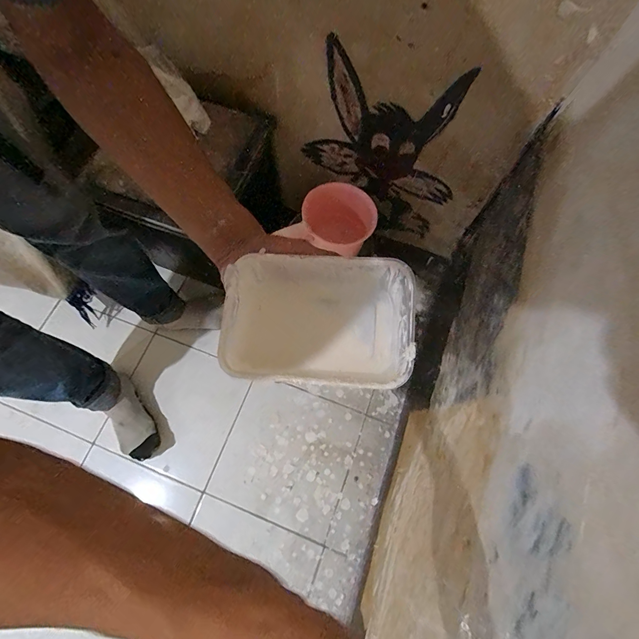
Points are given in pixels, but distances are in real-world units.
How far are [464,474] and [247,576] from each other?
28.4cm

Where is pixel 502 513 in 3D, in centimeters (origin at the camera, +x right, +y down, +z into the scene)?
(16.0, 17.0, 29.2)

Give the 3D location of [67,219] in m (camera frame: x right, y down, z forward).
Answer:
(-0.411, -0.163, 0.543)

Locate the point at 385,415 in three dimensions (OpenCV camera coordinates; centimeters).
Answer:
(16.1, 23.5, 82.1)

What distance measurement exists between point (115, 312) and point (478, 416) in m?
0.91

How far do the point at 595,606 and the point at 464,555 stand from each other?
171mm

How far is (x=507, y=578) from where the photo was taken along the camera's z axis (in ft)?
0.84

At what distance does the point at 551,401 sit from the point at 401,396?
1.872 ft

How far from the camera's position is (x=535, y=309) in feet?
1.17

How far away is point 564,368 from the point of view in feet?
0.91

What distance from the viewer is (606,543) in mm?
186

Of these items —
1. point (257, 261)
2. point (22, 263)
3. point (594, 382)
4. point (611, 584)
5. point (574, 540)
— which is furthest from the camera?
point (22, 263)

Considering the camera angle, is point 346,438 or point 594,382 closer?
point 594,382

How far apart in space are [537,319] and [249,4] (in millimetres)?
572

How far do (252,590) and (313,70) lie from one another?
0.66m

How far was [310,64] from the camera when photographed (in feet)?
1.76

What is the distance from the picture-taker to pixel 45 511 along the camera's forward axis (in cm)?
19.6

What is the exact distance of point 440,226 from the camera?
29.86 inches

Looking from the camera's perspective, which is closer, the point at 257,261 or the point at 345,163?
the point at 257,261

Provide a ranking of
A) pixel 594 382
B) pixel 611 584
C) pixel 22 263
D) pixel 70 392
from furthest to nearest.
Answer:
pixel 22 263, pixel 70 392, pixel 594 382, pixel 611 584

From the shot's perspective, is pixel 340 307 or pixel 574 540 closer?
pixel 574 540

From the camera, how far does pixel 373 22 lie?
0.45m

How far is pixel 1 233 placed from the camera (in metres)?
0.70
